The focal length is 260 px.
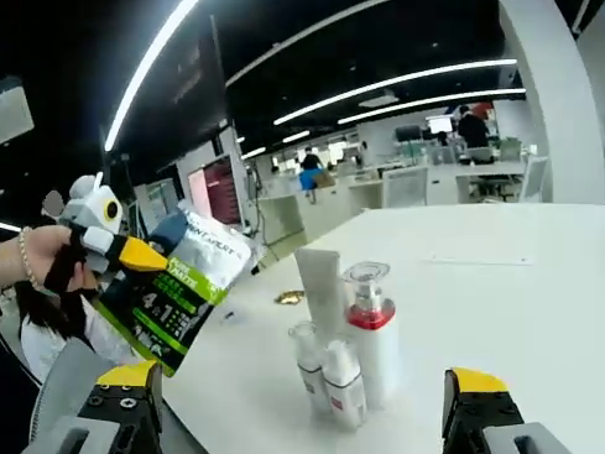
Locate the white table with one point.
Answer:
(525, 312)

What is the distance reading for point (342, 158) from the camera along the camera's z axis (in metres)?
5.66

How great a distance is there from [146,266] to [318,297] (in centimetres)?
16.9

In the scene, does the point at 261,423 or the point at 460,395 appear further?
the point at 261,423

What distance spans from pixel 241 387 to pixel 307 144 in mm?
5780

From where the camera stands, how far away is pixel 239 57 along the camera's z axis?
3042mm

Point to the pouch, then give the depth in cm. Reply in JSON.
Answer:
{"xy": [178, 290], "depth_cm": 20.6}

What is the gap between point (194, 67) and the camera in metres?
0.62

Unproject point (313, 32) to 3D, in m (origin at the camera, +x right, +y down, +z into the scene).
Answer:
(0.181, -2.658, 2.814)

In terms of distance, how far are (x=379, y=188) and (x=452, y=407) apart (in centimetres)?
289.8

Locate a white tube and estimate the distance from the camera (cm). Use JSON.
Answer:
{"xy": [322, 290], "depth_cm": 24.5}

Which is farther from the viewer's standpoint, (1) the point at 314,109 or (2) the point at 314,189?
(1) the point at 314,109

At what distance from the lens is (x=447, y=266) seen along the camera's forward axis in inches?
20.51

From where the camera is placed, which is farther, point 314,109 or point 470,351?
point 314,109

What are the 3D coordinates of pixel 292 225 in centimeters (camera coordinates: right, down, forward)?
(-15.4, -2.0, 410.5)

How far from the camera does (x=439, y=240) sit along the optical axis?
0.68 metres

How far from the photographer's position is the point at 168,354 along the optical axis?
0.18m

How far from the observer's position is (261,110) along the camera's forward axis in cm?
520.7

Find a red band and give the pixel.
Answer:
(371, 314)

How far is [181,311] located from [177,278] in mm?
30

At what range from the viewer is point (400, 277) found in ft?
1.75
